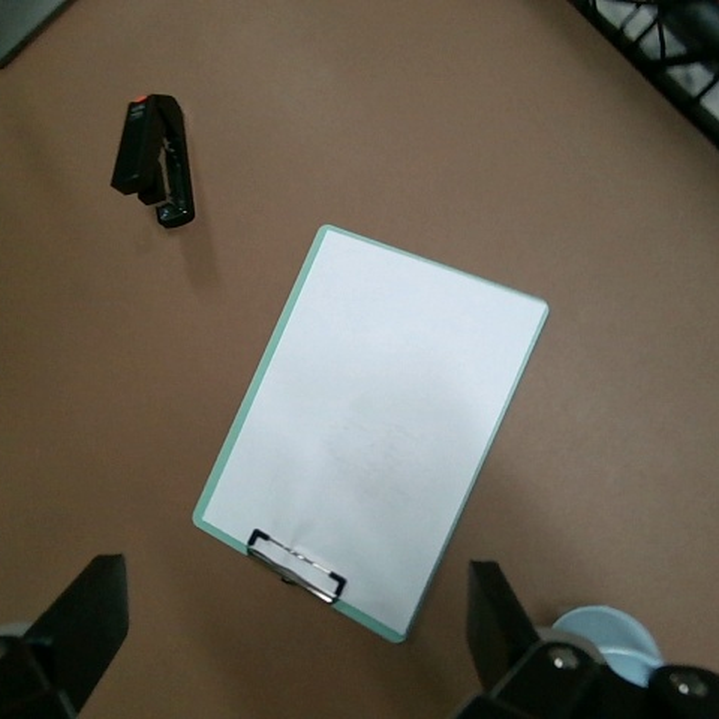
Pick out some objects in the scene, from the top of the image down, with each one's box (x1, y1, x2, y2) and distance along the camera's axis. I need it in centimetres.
- black stapler: [111, 94, 195, 228], 54.1 cm
- green clipboard: [193, 226, 548, 641], 51.0 cm
- light blue cup: [553, 605, 665, 688], 38.8 cm

